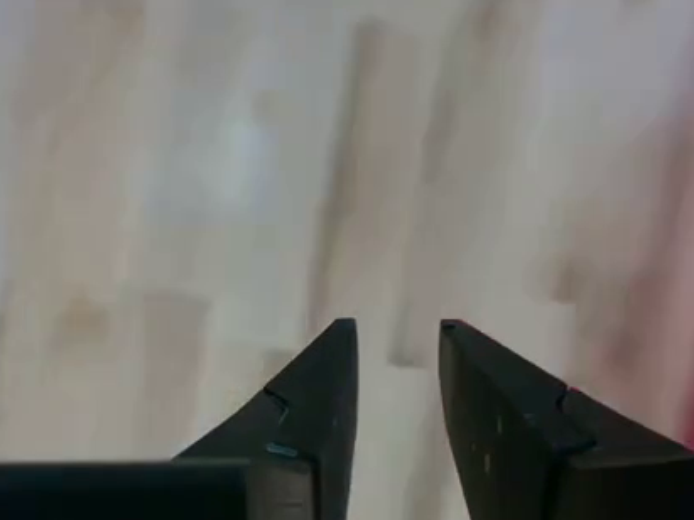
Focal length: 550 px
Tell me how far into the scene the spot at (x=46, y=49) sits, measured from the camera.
230 mm or so.
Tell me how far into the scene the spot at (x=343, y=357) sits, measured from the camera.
89 mm or so.
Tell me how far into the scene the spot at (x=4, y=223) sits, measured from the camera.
239 mm or so.
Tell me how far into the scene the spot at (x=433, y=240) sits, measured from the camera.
260 mm or so.
